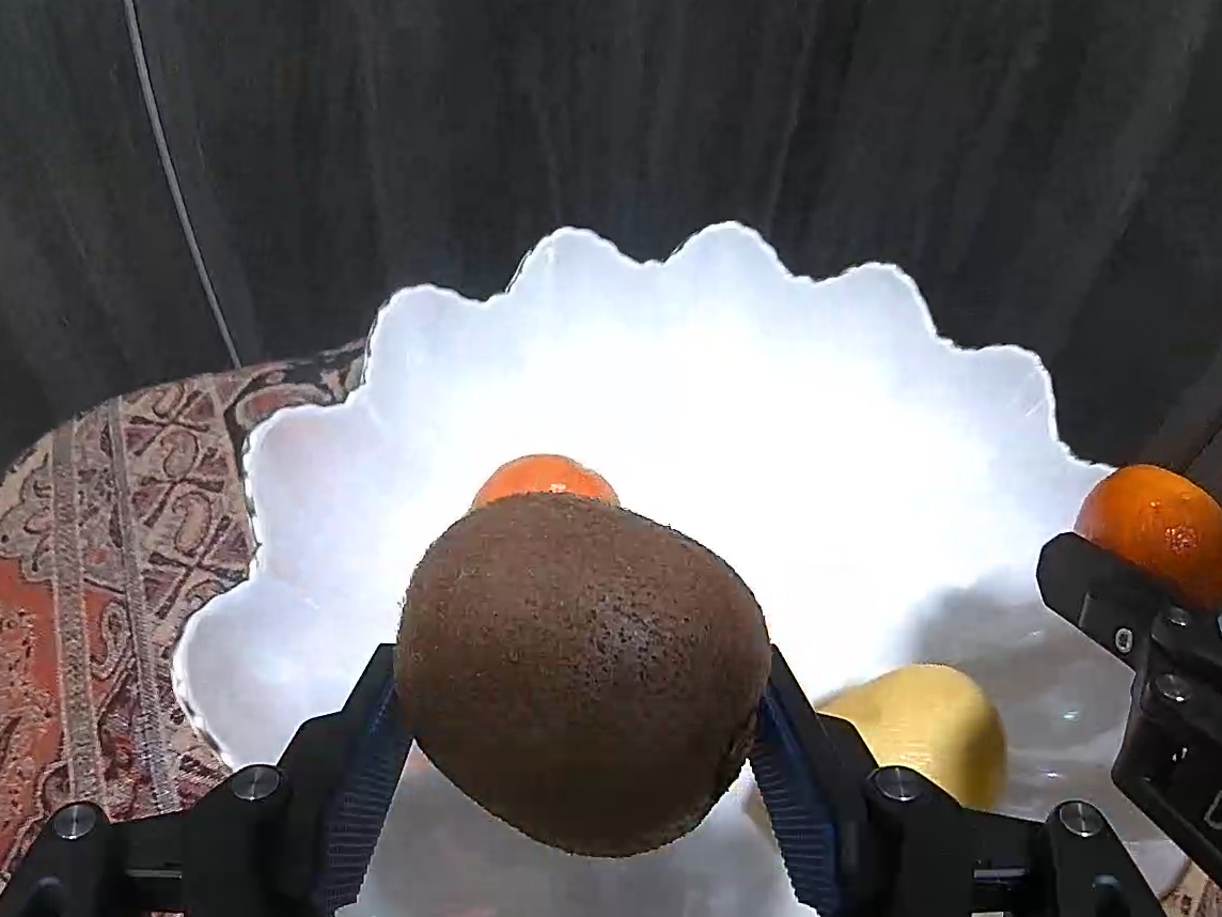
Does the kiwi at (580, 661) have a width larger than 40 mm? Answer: yes
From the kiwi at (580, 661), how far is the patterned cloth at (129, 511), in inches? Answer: 8.9
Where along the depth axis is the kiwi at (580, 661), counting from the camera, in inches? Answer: 3.3
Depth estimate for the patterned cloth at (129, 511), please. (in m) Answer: 0.219
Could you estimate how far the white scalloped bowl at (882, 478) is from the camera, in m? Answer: 0.226
